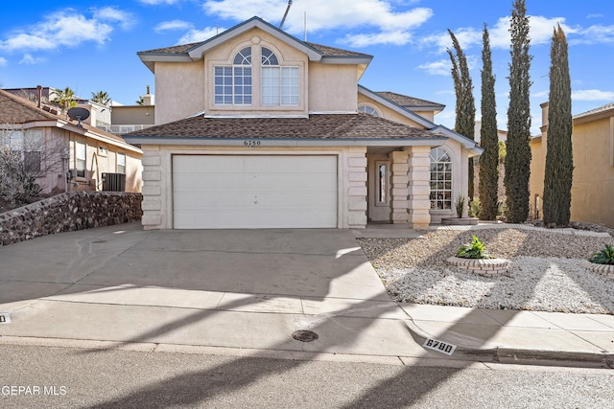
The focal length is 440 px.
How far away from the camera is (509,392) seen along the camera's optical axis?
14.8ft

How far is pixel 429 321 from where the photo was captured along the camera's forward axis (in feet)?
22.1

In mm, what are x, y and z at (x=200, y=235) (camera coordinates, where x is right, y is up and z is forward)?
(-3164, -916, 13031)

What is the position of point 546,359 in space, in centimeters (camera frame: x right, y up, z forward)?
(303, -197, 554)

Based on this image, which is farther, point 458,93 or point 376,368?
point 458,93

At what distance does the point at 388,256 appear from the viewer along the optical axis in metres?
10.9

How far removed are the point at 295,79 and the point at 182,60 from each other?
13.6 feet

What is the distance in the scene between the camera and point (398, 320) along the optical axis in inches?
266

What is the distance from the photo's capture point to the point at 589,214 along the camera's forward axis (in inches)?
807

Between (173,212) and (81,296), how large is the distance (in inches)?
283

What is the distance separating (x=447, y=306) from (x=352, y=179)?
7413 millimetres

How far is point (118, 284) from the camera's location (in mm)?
8047

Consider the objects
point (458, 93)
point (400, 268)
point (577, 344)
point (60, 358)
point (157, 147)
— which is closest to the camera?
point (60, 358)

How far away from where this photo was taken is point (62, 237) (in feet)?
42.4

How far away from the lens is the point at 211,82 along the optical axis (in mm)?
15516

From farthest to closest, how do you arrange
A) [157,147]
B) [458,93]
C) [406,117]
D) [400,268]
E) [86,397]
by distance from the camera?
1. [458,93]
2. [406,117]
3. [157,147]
4. [400,268]
5. [86,397]

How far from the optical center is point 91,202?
16125mm

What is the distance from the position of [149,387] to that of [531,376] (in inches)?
164

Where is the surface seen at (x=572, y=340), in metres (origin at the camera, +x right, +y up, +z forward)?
(3.68, -1.89, 6.05)

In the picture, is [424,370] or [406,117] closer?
[424,370]

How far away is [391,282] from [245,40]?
423 inches

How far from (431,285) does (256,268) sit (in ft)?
12.1

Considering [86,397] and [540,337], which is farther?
[540,337]
